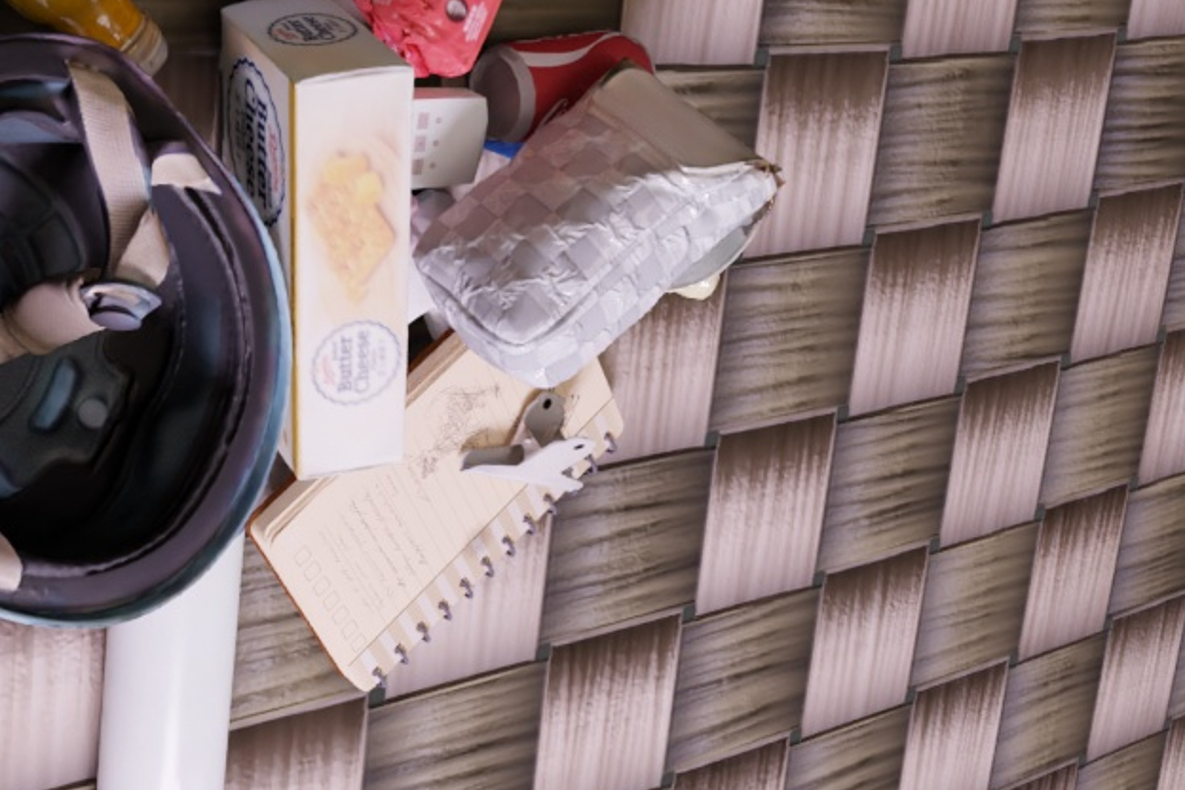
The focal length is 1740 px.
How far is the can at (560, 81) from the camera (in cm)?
94.9
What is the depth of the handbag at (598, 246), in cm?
89.3
